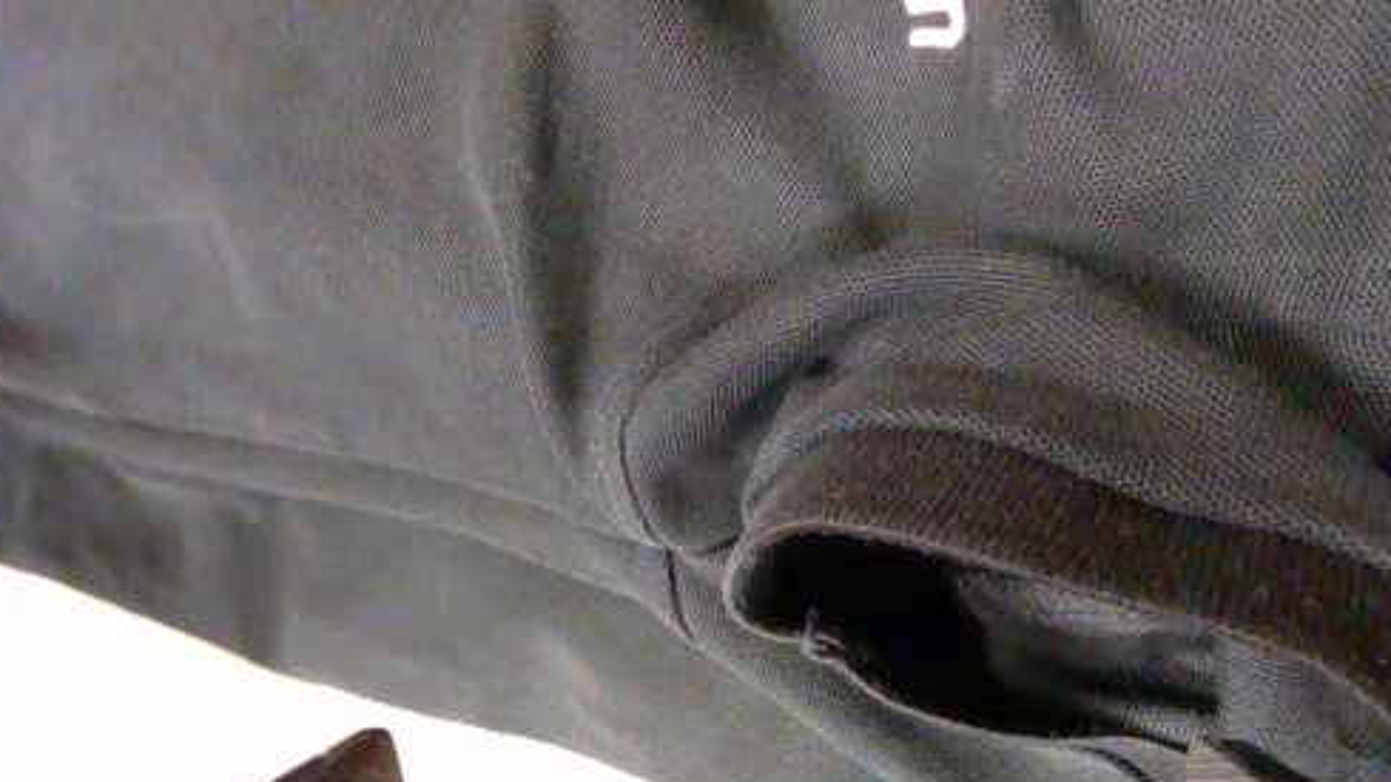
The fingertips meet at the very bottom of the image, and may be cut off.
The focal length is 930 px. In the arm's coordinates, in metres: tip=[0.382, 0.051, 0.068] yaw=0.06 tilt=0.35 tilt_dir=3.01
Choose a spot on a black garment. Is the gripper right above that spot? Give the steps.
Black garment: pixel (857, 425)
Going straight down, the gripper lands at: (957, 501)
Gap right in the image ~ -0.010 m
Gap up in the image ~ 0.023 m
Image right, in the arm's axes = (cos(yaw), sin(yaw)) = (cos(0.06), sin(0.06)) = (0.998, 0.060)
Image up, in the arm's axes = (-sin(yaw), cos(yaw)) = (-0.060, 0.998)
Move = gap right * image right + gap up * image up = -0.010 * (0.998, 0.060) + 0.023 * (-0.060, 0.998) = (-0.011, 0.022) m
New position = tip + move = (0.382, 0.051) + (-0.011, 0.022) = (0.371, 0.073) m
Length of the move = sqrt((-0.011)**2 + 0.022**2) = 0.025 m
Lined up (within 0.02 m)? 0.025 >= 0.02, so no
